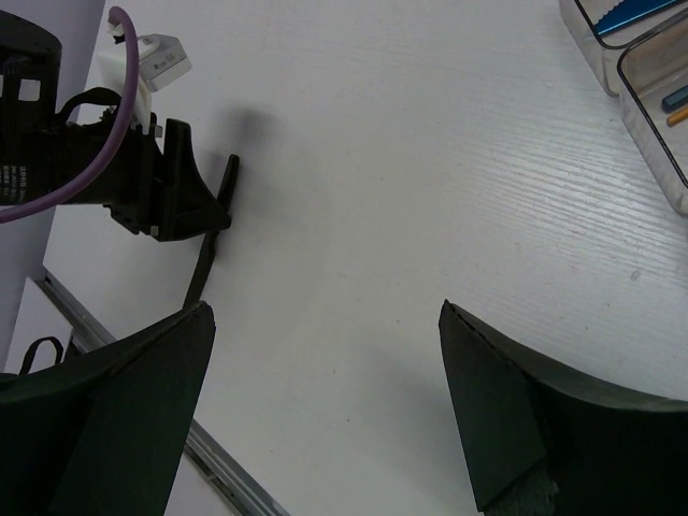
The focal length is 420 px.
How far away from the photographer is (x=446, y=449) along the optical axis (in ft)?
0.940

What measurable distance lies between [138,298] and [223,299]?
0.514 ft

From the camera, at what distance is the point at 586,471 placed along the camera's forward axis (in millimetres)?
61

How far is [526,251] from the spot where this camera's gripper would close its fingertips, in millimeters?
171

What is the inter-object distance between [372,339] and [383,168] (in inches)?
5.23

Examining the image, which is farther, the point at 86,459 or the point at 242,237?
the point at 242,237

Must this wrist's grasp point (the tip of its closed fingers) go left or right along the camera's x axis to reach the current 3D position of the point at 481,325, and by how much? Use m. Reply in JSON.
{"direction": "right", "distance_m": 0.045}

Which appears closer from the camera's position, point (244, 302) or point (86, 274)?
point (244, 302)

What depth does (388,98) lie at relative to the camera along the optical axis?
1.084 ft

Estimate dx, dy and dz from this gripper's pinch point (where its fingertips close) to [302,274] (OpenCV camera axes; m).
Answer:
(-0.030, -0.008, 0.218)

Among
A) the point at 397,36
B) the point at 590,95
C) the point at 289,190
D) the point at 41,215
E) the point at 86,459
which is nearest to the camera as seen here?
the point at 86,459

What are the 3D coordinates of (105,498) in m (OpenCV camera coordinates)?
(-0.047, 0.046, 0.083)

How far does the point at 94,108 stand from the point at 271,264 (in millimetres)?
441

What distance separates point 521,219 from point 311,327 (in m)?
0.187

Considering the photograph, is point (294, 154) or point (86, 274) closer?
point (294, 154)

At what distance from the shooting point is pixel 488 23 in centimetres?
28.9

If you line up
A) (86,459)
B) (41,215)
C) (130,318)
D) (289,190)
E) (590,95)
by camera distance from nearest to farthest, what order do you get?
(86,459) → (590,95) → (289,190) → (130,318) → (41,215)

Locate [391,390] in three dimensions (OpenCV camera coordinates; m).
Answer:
(0.035, 0.094, 0.312)

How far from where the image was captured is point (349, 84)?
0.352m

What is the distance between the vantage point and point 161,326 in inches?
4.52

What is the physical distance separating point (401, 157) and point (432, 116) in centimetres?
3.7

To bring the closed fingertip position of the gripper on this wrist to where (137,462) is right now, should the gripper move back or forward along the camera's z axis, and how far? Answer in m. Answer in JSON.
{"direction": "back", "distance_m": 0.055}

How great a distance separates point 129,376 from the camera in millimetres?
90

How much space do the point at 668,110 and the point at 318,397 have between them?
303mm

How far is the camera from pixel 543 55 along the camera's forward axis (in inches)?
10.54

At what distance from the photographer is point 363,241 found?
33.5cm

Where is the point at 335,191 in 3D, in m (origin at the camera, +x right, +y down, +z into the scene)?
(-0.007, -0.061, 0.353)
